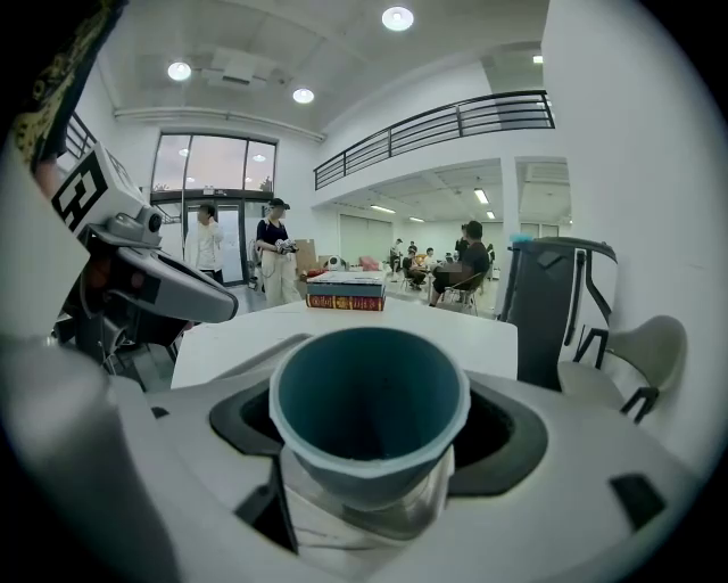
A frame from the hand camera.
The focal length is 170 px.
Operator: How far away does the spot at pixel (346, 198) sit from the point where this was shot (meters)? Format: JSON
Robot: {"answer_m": 4.74}
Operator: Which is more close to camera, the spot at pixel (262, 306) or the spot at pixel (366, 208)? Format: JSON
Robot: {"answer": "spot at pixel (262, 306)"}
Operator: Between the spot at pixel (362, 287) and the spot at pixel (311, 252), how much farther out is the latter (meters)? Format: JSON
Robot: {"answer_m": 4.85}
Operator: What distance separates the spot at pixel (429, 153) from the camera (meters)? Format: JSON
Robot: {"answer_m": 2.50}
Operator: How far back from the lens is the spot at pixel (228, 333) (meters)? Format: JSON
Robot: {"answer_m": 0.38}
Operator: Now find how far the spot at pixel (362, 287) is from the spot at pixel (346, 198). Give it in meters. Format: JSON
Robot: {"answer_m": 4.99}
